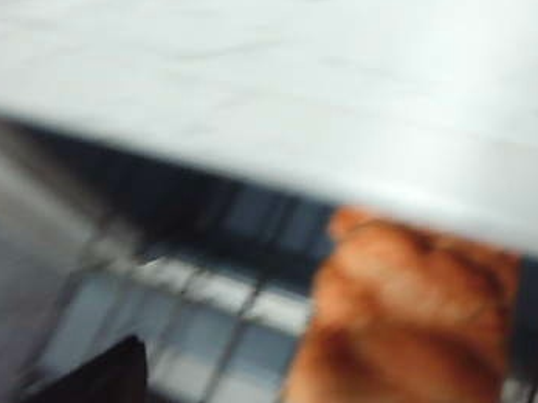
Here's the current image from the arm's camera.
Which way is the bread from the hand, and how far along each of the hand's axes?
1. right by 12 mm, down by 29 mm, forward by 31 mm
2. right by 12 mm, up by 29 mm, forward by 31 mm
1. right by 12 mm, down by 29 mm, forward by 31 mm
